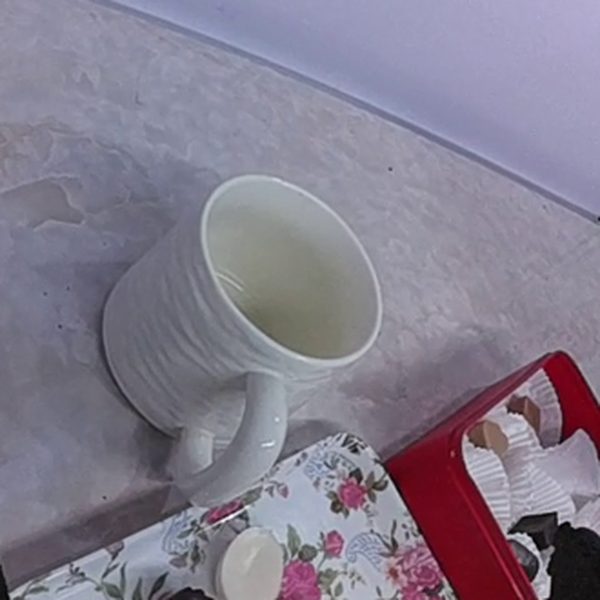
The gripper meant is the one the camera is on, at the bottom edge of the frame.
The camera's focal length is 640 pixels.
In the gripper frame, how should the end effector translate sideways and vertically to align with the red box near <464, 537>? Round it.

Right by 10 cm, down by 16 cm.

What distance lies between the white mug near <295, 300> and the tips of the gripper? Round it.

Roughly 21 cm.

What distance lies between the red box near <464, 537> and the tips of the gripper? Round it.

Roughly 23 cm.

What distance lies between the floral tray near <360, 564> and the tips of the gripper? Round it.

Roughly 22 cm.

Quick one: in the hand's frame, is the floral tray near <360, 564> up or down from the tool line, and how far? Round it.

Down by 17 cm.

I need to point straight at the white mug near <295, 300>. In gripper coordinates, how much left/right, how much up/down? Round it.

Right by 1 cm, down by 6 cm.

